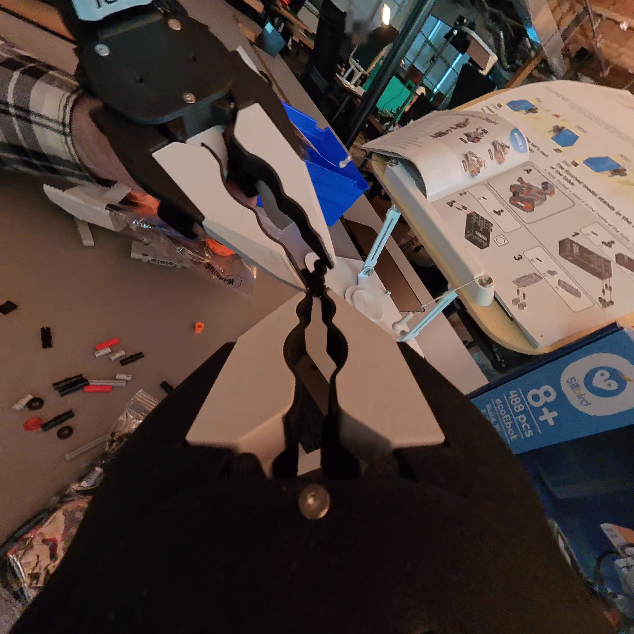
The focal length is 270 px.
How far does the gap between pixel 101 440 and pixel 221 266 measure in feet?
0.665

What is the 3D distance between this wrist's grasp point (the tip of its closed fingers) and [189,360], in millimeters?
159

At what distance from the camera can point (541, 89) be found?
35.2 centimetres

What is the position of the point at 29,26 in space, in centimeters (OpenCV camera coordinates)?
(-43.2, -43.8, 40.0)

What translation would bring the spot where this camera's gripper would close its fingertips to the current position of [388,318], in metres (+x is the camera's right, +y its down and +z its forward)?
(0.120, 0.017, 0.295)

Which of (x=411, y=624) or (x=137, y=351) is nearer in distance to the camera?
(x=411, y=624)

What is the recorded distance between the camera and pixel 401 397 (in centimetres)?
7.5

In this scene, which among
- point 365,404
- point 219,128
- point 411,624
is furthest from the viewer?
point 219,128

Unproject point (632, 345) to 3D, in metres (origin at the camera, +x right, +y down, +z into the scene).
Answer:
(0.216, 0.020, 0.183)

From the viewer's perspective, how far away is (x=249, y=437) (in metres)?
0.064

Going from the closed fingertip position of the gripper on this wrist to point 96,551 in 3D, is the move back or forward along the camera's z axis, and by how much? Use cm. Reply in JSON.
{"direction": "back", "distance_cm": 10.6}

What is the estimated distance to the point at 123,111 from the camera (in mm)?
129

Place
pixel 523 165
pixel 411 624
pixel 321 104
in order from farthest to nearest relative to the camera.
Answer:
pixel 321 104
pixel 523 165
pixel 411 624

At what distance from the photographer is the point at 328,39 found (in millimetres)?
2007

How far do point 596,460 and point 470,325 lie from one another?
136.2 cm

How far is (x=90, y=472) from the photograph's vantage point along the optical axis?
0.526ft

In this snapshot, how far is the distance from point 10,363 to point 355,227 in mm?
571

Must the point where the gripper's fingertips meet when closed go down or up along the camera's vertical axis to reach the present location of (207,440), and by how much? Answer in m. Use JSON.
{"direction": "down", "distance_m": 0.044}

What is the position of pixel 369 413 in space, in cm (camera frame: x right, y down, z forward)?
(1.4, 2.5, 7.0)

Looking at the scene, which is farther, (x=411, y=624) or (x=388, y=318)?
(x=388, y=318)

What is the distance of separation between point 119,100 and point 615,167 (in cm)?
44.0

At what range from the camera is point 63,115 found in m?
0.177

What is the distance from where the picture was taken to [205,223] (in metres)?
0.139

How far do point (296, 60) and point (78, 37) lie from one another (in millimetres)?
5494

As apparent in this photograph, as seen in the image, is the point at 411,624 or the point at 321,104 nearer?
the point at 411,624

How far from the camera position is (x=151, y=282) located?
269mm

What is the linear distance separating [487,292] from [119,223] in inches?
13.67
